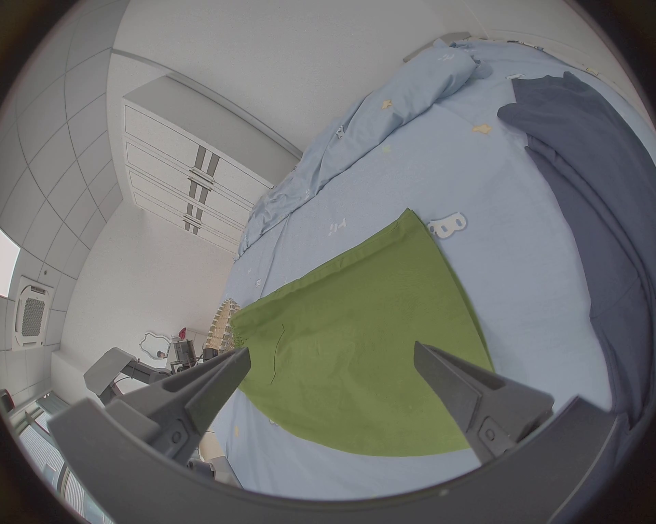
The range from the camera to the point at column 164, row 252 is 2.05 m.
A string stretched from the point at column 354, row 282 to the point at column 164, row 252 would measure 3.03 m.
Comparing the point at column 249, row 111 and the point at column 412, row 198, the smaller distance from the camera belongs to the point at column 412, row 198.
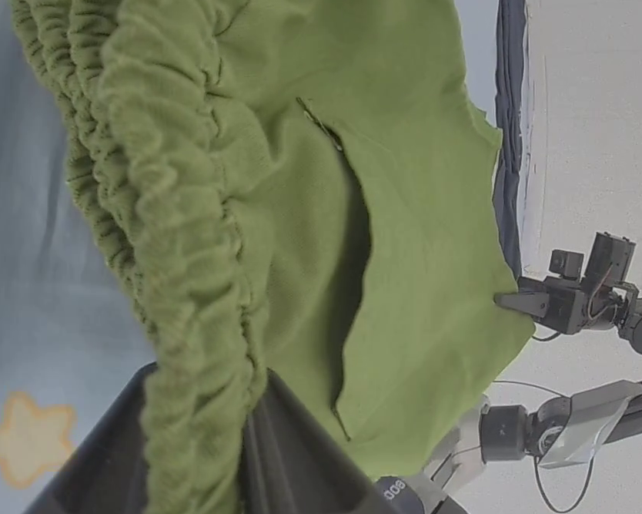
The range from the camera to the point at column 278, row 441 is 0.07 m.
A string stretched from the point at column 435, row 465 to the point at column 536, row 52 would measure 0.97 m.
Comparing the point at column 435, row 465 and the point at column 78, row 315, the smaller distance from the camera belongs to the point at column 78, row 315.
